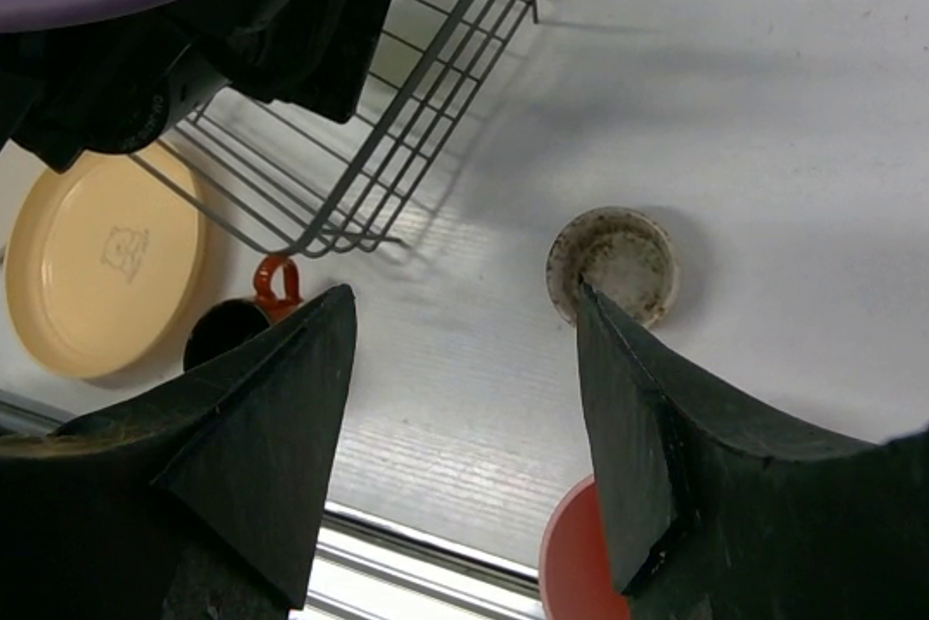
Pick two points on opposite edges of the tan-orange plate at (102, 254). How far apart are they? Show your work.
Real size ≈ 16.4 cm
Edges: (30, 351), (158, 182)
Size in the image = sqrt((158 - 30)^2 + (351 - 182)^2) = 212 px
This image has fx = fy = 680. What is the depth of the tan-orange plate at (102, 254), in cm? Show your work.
Depth = focal length * real size / size in the image = 680 * 16.4 / 212 = 52.6 cm
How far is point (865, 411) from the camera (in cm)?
34.7
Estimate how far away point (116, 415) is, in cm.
8.0
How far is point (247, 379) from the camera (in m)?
0.09
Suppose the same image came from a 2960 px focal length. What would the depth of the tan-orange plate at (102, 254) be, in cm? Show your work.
Depth = focal length * real size / size in the image = 2960 * 16.4 / 212 = 229.0 cm
